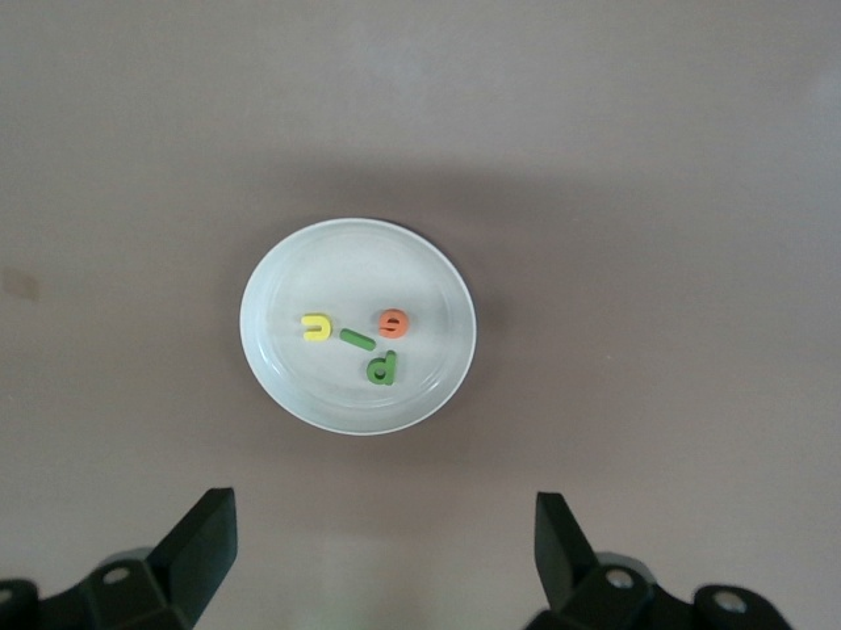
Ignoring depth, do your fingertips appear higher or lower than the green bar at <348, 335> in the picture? lower
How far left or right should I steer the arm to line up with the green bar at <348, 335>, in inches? left 2.1 in
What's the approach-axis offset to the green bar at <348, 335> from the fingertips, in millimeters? 287 mm
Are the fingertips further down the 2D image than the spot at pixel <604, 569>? no
